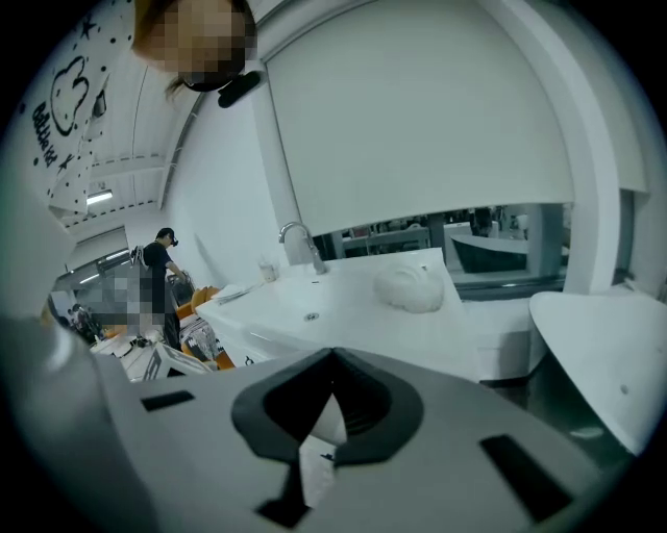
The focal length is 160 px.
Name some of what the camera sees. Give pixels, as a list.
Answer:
- person (163, 272)

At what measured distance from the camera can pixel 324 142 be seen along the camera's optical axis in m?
0.714

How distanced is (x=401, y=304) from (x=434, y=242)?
0.537 m

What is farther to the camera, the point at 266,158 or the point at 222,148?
the point at 222,148

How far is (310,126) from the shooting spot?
27.97 inches

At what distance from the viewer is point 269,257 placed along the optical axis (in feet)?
3.152

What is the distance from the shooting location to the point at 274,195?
2.702ft

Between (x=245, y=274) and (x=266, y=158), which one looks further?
(x=245, y=274)

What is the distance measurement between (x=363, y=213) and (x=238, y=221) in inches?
34.99

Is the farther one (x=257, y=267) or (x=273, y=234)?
(x=257, y=267)

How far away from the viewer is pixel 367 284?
498 mm

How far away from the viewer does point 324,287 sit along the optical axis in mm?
569

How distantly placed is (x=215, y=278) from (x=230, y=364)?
3.667ft

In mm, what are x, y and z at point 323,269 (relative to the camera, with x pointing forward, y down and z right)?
(698, 5, -55)

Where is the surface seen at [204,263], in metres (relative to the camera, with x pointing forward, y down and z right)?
(1.672, -0.053, -1.683)

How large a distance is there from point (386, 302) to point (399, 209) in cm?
50.9

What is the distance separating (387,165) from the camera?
627mm

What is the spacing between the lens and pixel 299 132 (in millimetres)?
752
